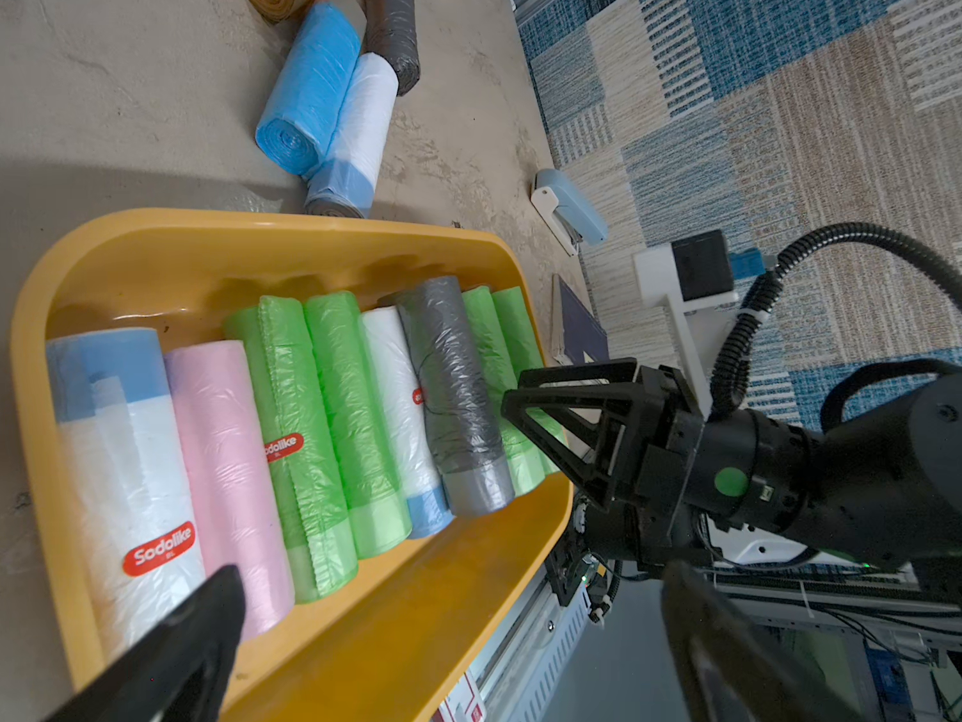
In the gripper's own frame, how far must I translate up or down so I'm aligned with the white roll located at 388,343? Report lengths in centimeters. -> 4.7 centimeters down
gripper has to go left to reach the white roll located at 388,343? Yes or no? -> Yes
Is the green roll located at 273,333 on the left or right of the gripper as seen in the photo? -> Left
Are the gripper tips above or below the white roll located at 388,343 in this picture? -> Below
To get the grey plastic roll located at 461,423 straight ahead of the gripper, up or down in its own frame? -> Down
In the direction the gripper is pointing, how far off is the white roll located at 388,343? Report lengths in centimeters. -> Around 19.4 centimeters
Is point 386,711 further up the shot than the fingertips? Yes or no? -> No
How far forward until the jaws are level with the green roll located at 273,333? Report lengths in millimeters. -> Around 140 millimeters
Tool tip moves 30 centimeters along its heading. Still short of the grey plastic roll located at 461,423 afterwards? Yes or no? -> No
